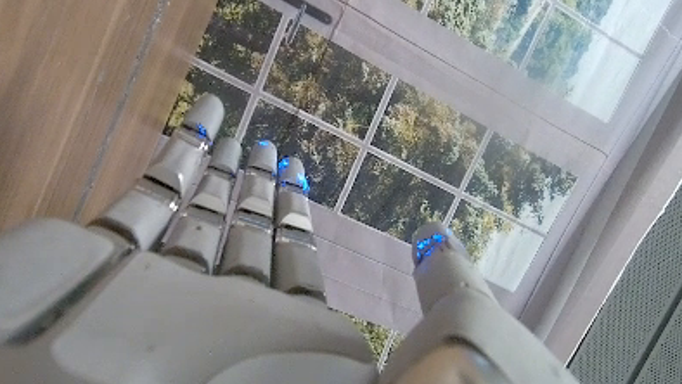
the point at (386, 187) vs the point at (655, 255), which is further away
The point at (655, 255).

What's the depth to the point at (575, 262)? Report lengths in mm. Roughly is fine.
About 804 mm.

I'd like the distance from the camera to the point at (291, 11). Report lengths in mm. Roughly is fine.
About 590 mm.

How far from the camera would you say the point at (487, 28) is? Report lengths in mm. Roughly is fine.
About 671 mm.

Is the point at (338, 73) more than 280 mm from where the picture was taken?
Yes.

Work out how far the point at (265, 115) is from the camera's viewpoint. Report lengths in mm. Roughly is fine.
About 611 mm.

